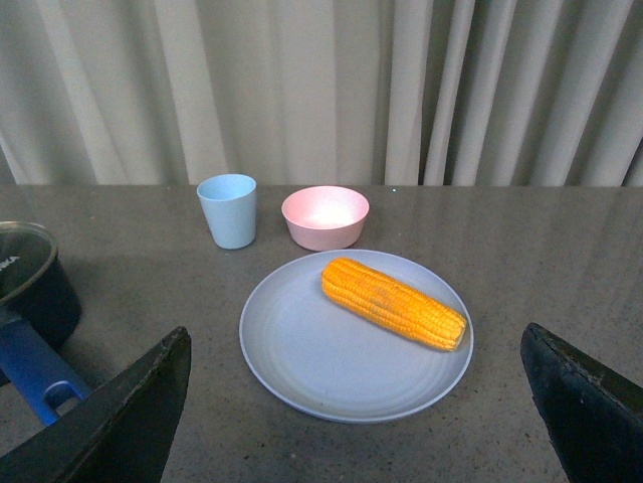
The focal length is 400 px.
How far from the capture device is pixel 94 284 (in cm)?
49.4

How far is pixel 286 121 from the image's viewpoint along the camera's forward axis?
0.658m

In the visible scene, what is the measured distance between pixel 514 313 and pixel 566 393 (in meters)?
0.394

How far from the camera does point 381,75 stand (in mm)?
630

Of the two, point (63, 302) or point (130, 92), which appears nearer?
point (63, 302)

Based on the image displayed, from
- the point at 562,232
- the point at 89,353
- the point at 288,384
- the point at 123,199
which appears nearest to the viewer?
the point at 288,384

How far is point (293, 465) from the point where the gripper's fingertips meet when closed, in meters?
0.249

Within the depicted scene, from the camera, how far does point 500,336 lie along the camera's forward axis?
41.0 cm

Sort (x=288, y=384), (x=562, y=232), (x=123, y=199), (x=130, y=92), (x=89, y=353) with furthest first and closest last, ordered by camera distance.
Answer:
(x=123, y=199) > (x=130, y=92) > (x=562, y=232) > (x=89, y=353) > (x=288, y=384)

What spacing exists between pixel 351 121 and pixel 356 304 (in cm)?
36.3

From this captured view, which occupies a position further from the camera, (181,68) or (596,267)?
(181,68)

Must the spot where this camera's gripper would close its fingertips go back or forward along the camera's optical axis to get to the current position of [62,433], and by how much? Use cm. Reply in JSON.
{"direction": "back", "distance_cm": 3.6}

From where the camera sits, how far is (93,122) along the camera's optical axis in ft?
2.216

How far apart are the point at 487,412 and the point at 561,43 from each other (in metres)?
0.557

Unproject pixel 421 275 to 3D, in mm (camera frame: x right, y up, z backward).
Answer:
(113, -33, -453)

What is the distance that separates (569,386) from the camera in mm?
82

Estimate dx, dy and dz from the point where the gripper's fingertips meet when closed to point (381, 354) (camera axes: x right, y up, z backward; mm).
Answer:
(50, -82, -286)

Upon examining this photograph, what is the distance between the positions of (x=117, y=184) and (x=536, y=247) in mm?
720

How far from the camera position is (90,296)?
473mm

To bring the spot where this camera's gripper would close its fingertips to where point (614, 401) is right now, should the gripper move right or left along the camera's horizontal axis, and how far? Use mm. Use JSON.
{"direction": "right", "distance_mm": 45}

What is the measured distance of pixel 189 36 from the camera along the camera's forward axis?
583 millimetres

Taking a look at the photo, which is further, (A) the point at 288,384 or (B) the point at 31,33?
(B) the point at 31,33

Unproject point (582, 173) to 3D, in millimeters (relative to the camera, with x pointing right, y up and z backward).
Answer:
(465, 130, -708)

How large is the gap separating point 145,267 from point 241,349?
0.683 feet

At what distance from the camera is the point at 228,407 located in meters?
0.345

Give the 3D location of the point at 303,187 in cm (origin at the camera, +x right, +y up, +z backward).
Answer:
(-3.2, 10.6, -72.8)

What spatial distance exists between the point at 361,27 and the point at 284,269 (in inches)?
14.86
